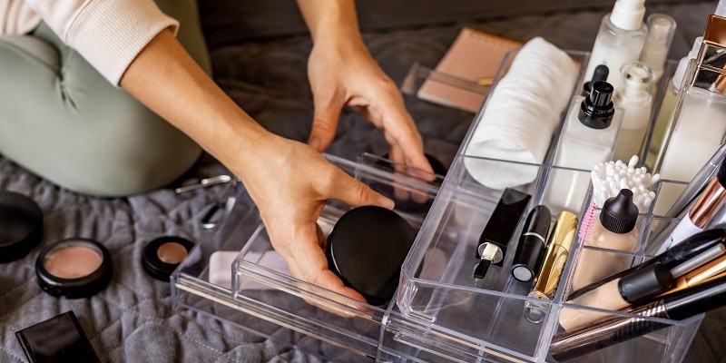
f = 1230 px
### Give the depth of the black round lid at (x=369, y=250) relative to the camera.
0.983 meters

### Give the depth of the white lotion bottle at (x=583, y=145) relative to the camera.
0.980 meters

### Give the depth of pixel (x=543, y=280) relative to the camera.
0.916 meters

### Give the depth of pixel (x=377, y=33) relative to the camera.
1.406 meters

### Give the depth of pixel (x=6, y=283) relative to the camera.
1.069 meters

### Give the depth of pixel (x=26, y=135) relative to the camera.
1.146 meters

